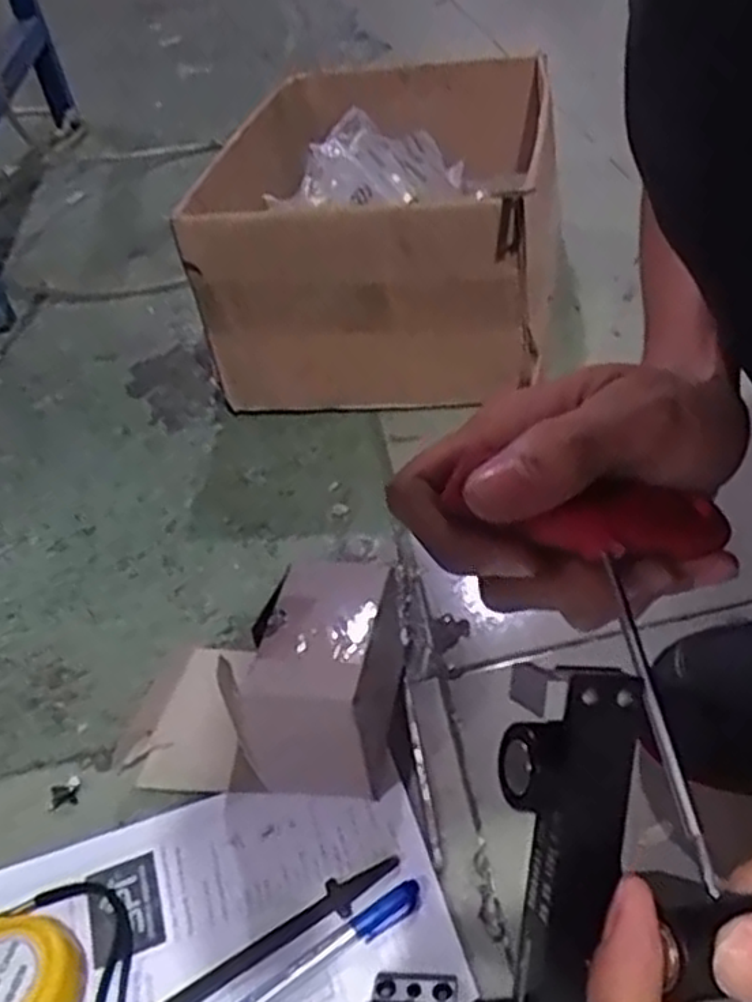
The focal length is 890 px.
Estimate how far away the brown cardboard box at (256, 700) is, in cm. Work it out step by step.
Edge pixels: (141, 710), (393, 709)
Real span ≈ 15.7 cm
Apparent span = √((393 - 141)² + (710 - 709)²) = 252 px
Depth = focal length × real span / apparent span = 890 × 15.7 / 252 = 55.4 cm
